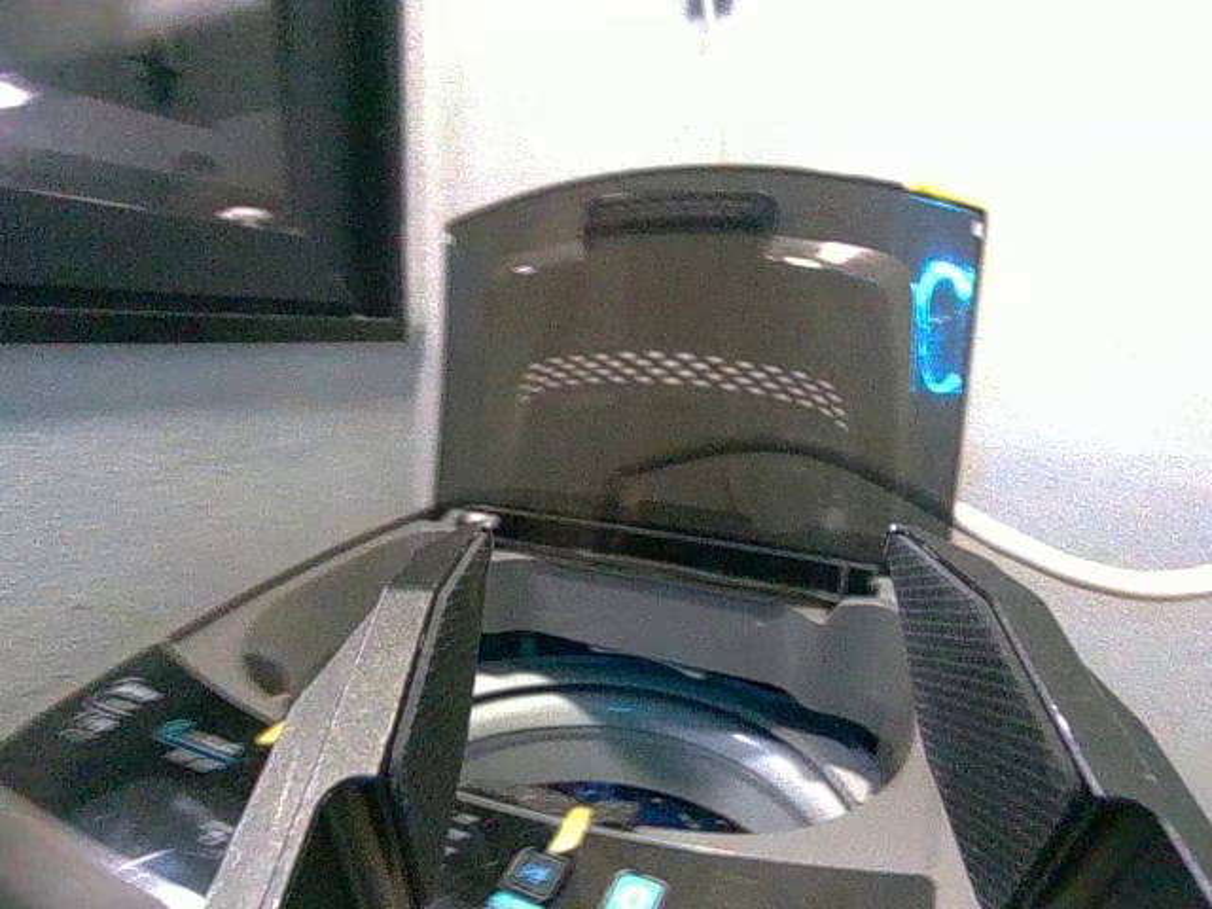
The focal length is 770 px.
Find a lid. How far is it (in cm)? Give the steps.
Pixel: (705, 351)
Edges: (447, 325), (966, 381)
Apparent size = √((966 - 447)² + (381 - 325)²) = 522 px
Actual size ≈ 41.8 cm
Distance from the camera = focal length · actual size / apparent size = 770 · 41.8 / 522 = 61.7 cm
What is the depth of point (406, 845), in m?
0.071
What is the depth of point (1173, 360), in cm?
57.7
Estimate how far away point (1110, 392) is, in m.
0.595
